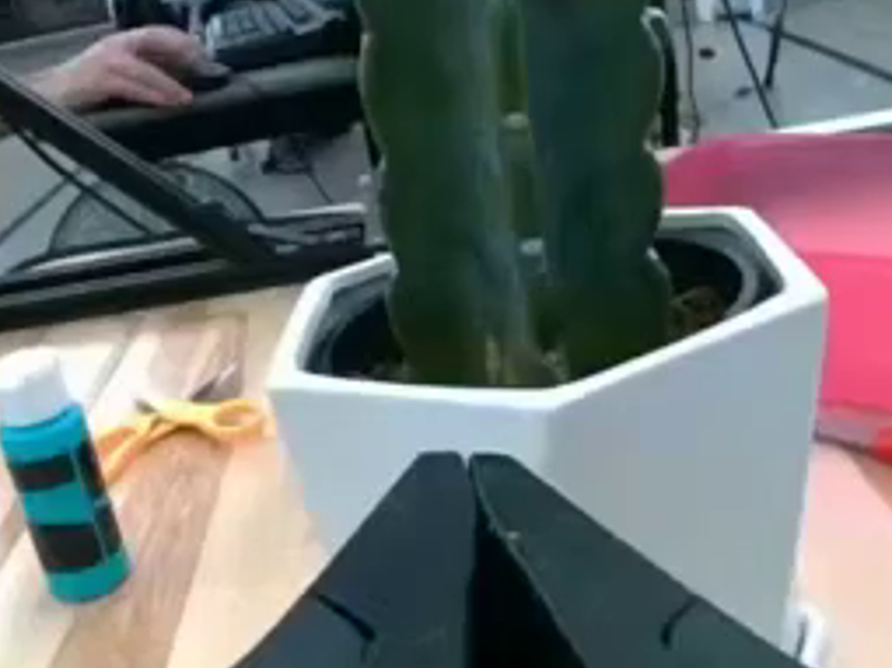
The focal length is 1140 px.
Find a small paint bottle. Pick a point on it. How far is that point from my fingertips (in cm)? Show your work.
Where the fingertips would meet: pixel (469, 498), depth ≈ 10.9 cm
Small paint bottle: pixel (47, 438), depth ≈ 43.4 cm
Forward = object depth - fingertip depth = 43.4 - 10.9 = 32.5 cm
Right of the fingertips ≈ -13.0 cm
Down from the fingertips ≈ 3.2 cm
Straight-line distance = sqrt(forward^2 + right^2 + down^2) = sqrt(32.5^2 + (-13.0)^2 + 3.2^2) = 35.1 cm
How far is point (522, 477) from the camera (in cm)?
9.8
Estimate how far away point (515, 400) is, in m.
0.24
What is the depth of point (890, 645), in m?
0.34
